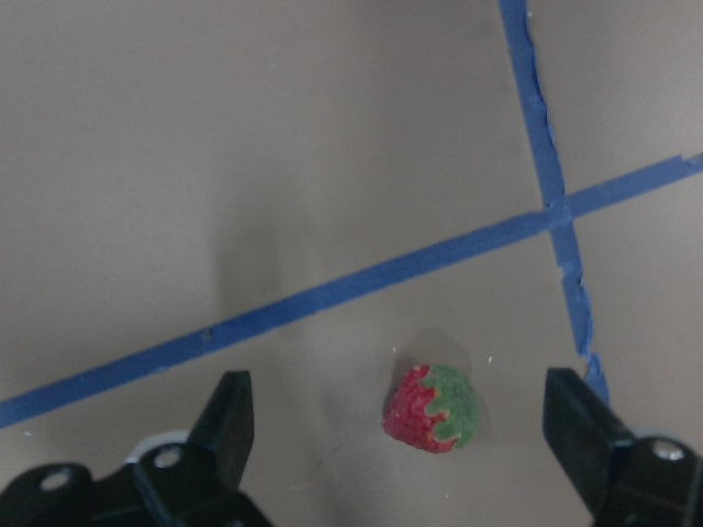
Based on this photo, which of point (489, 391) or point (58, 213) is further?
point (489, 391)

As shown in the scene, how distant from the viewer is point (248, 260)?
0.18 meters

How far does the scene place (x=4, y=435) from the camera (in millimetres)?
183

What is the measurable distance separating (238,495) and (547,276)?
15.2 centimetres

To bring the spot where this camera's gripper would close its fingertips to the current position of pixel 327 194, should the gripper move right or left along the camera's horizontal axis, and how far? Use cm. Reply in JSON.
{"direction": "left", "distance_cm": 2.3}

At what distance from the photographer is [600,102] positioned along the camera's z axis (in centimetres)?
19.1

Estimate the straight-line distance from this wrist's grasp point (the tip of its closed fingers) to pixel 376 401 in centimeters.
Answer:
4.7

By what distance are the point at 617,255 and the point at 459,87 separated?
0.09 m

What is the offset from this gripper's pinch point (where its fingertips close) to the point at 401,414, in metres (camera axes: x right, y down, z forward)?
(0.003, 0.016, 0.023)

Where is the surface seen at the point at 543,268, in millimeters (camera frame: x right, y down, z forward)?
(72, 3, 202)

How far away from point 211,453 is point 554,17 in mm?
177

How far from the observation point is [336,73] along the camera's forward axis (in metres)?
0.17

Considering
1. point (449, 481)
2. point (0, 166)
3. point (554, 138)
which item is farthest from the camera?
point (449, 481)

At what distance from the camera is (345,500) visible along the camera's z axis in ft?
0.69

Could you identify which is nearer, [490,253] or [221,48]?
[221,48]

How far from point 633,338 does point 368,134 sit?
0.459ft

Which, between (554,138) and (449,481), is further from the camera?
(449,481)

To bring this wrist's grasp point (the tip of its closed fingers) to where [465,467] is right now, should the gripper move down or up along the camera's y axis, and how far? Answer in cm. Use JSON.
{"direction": "down", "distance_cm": 4.8}

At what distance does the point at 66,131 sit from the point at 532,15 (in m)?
0.16

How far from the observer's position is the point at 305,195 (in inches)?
7.14

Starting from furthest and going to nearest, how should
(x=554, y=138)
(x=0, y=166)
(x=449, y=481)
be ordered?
(x=449, y=481) → (x=554, y=138) → (x=0, y=166)

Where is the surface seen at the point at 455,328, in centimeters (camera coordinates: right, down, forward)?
(3.7, 2.6, 20.1)

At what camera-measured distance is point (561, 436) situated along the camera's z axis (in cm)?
13.4

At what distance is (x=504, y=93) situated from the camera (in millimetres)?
184

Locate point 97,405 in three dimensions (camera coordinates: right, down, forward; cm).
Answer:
(-9.5, 5.2, 18.6)

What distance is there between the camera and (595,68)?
0.615 ft

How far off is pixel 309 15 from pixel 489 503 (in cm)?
20.6
